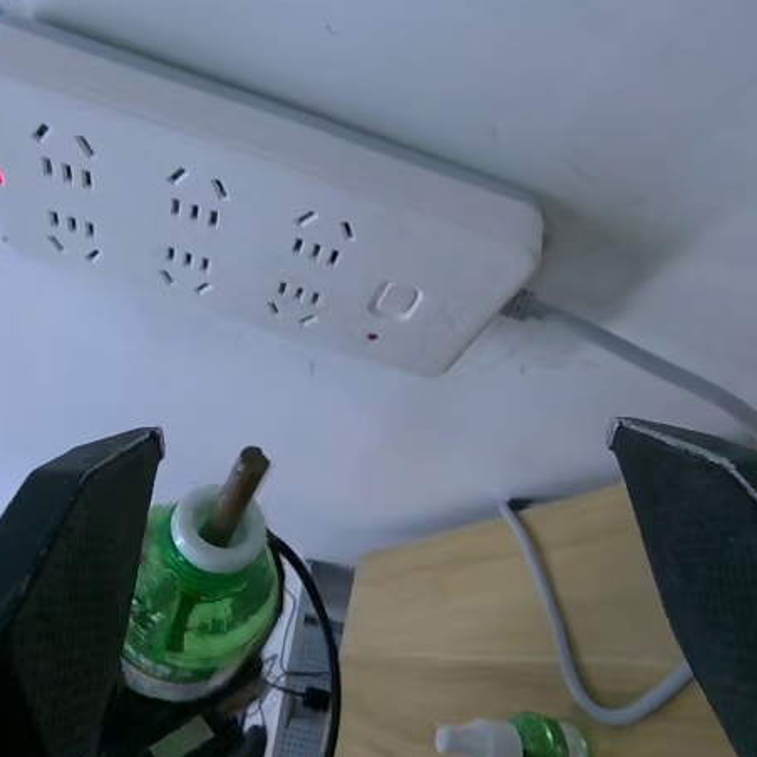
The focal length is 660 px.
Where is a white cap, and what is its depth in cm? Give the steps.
Pixel: (489, 749)
Edges: (437, 748), (521, 748)
Span in the image = 521 - 437 = 84 px
Physical span: about 4.5 cm
Distance from the camera = focal length * physical span / span in the image = 660 * 4.5 / 84 = 35.4 cm
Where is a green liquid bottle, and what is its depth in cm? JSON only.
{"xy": [206, 602], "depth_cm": 15.1}
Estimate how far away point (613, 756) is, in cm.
33.5
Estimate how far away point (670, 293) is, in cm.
23.0
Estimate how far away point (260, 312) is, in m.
0.247
